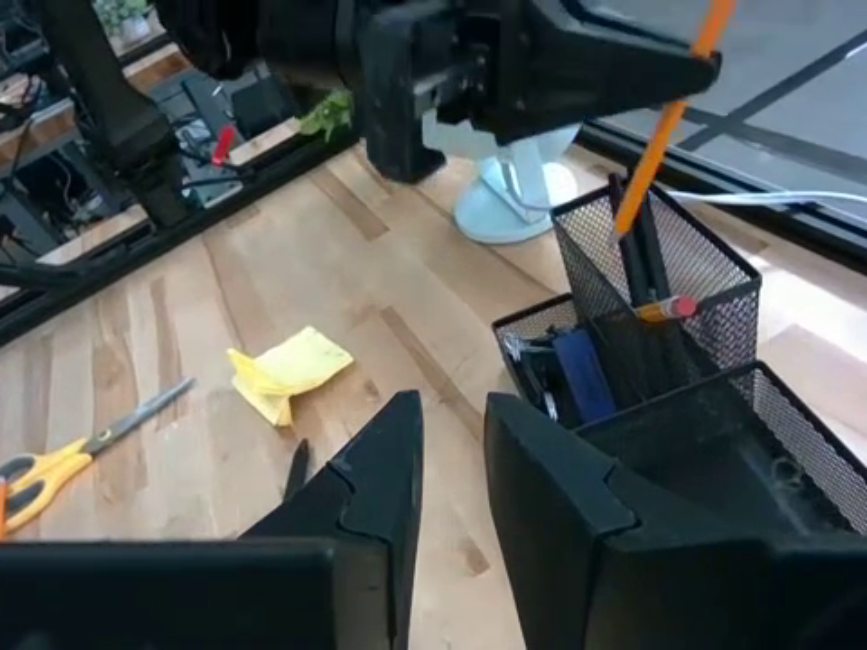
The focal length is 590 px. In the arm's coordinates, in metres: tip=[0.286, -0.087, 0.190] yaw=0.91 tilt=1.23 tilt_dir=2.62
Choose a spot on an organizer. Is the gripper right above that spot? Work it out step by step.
Organizer: pixel (725, 441)
Going straight down, the gripper lands: below the picture
Offset right in the picture: about 0.079 m
Offset up in the picture: about 0.107 m
Picture right, in the arm's axes = (cos(yaw), sin(yaw)) = (cos(0.91), sin(0.91)) = (0.614, 0.790)
Picture up, in the arm's axes = (-sin(yaw), cos(yaw)) = (-0.790, 0.614)
Move = offset right * picture right + offset up * picture up = 0.079 * (0.614, 0.790) + 0.107 * (-0.790, 0.614) = (-0.036, 0.128) m
New position = tip + move = (0.286, -0.087) + (-0.036, 0.128) = (0.250, 0.041) m
Length of the move = sqrt((-0.036)^2 + 0.128^2) = 0.133 m
Lined up (within 0.02 m)? 0.133 >= 0.02, so no
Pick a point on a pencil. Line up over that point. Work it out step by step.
Pencil: pixel (676, 107)
Going straight down, the gripper lands: below the picture
Offset right in the picture: about 0.085 m
Offset up in the picture: about 0.152 m
Picture right, in the arm's axes = (cos(yaw), sin(yaw)) = (cos(0.91), sin(0.91)) = (0.614, 0.790)
Picture up, in the arm's axes = (-sin(yaw), cos(yaw)) = (-0.790, 0.614)
Move = offset right * picture right + offset up * picture up = 0.085 * (0.614, 0.790) + 0.152 * (-0.790, 0.614) = (-0.068, 0.160) m
New position = tip + move = (0.286, -0.087) + (-0.068, 0.160) = (0.218, 0.073) m
Length of the move = sqrt((-0.068)^2 + 0.160^2) = 0.174 m
Lined up to begin with (within 0.02 m)? 0.174 >= 0.02, so no
